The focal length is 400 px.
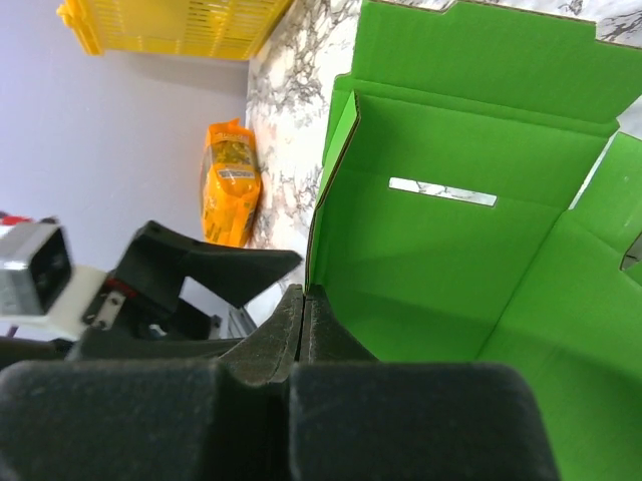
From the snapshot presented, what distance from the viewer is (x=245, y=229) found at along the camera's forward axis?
591 millimetres

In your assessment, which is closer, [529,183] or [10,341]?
[529,183]

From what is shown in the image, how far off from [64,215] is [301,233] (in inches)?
18.17

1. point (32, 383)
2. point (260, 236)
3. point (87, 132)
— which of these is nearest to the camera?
point (32, 383)

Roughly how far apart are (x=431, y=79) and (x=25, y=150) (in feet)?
2.274

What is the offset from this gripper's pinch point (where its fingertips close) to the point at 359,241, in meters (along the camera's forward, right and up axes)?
(0.002, 0.020, 0.020)

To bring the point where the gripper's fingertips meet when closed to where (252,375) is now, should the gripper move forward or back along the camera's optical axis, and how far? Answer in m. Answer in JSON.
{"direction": "back", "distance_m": 0.079}

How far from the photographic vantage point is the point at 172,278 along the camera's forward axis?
11.62 inches

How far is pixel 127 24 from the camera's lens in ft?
1.610

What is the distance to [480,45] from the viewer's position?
114mm

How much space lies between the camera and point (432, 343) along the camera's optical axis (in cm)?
16.9

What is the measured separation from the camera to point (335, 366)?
35 mm

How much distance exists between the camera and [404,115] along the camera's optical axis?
0.426ft

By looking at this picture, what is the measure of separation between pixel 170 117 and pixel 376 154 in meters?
0.626

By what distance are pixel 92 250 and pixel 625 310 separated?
72.2 centimetres

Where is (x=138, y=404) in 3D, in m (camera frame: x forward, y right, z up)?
(0.032, -0.015, -0.013)

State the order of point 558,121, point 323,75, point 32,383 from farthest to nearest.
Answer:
1. point 323,75
2. point 558,121
3. point 32,383

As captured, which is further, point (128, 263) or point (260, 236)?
point (260, 236)

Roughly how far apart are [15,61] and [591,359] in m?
0.771

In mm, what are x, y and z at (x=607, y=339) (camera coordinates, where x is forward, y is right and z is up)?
(117, 85, -29)

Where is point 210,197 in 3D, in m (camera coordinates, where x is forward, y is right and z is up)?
(0.559, -0.161, 0.063)

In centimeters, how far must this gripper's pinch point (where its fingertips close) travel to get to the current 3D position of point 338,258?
1.9

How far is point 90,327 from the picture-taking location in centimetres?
21.3

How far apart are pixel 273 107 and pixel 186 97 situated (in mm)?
235

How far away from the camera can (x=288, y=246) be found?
44.3 cm

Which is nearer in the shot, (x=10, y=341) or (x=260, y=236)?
(x=10, y=341)

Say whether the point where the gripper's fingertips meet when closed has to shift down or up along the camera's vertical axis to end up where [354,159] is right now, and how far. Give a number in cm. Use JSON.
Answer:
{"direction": "up", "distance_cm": 4.9}
